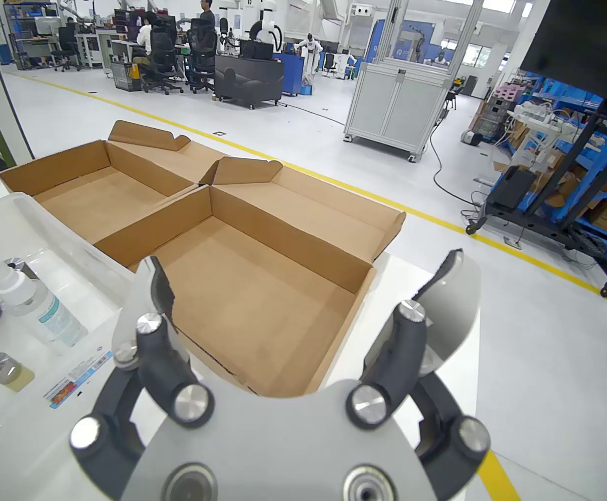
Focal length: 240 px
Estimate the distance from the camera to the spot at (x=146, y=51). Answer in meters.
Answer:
3.32 m
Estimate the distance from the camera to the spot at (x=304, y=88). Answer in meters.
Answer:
5.18 m
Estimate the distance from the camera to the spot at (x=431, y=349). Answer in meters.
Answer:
0.09 m
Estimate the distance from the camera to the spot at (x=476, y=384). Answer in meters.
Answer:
0.31 m
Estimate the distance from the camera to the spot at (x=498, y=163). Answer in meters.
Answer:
3.34 m
